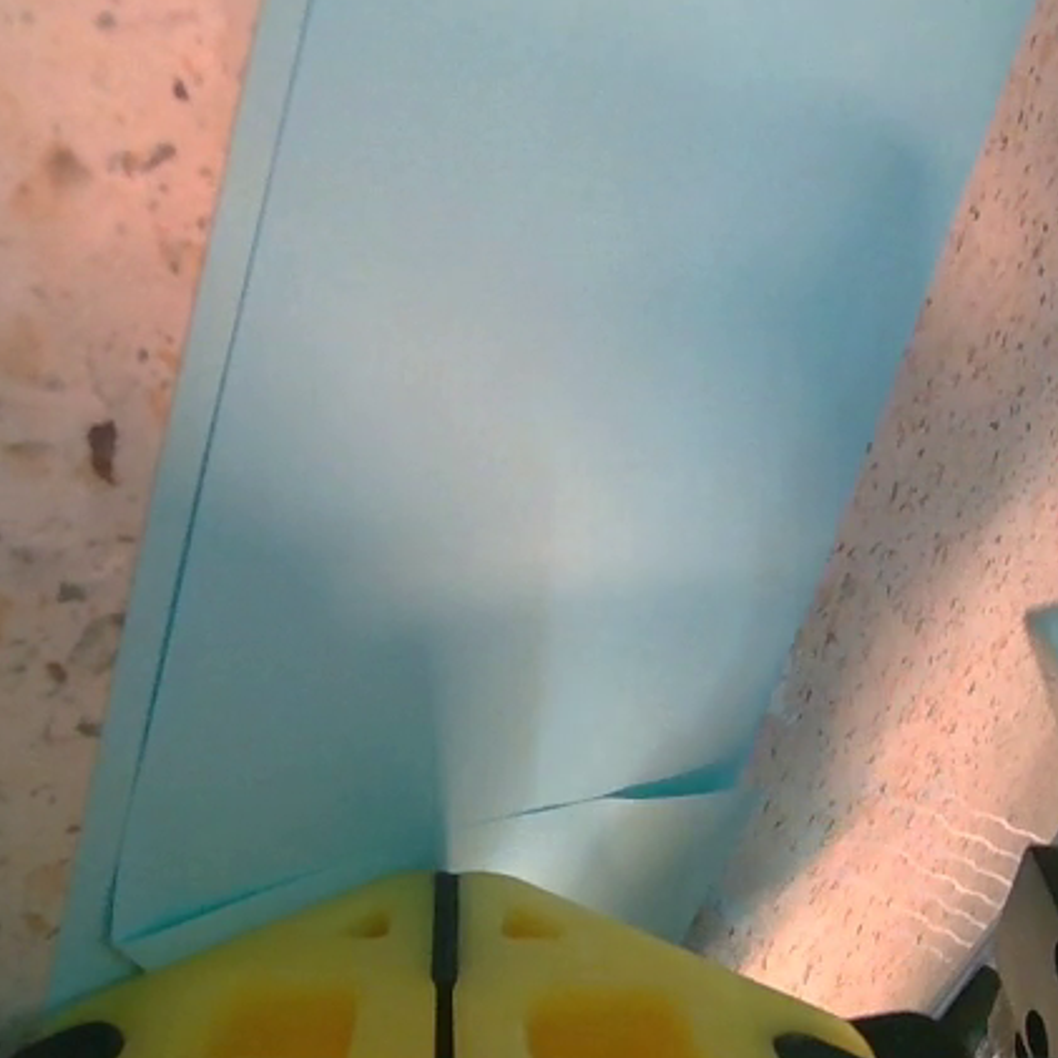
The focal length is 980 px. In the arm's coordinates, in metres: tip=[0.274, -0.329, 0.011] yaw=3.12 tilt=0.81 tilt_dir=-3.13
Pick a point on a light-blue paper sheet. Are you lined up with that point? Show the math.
Light-blue paper sheet: pixel (579, 234)
Where the gripper would land if lowered vertically: (427, 908)
Offset right in the image: about 0.018 m
Offset up in the image: about 0.060 m
Image right, in the arm's axes = (cos(yaw), sin(yaw)) = (cos(3.12), sin(3.12)) = (-1.000, 0.022)
Image up, in the arm's axes = (-sin(yaw), cos(yaw)) = (-0.022, -1.000)
Move = offset right * image right + offset up * image up = 0.018 * (-1.000, 0.022) + 0.060 * (-0.022, -1.000) = (-0.019, -0.060) m
New position = tip + move = (0.274, -0.329) + (-0.019, -0.060) = (0.255, -0.389) m
Length of the move = sqrt((-0.019)^2 + (-0.060)^2) = 0.063 m
Lined up (within 0.02 m)? 0.063 >= 0.02, so no
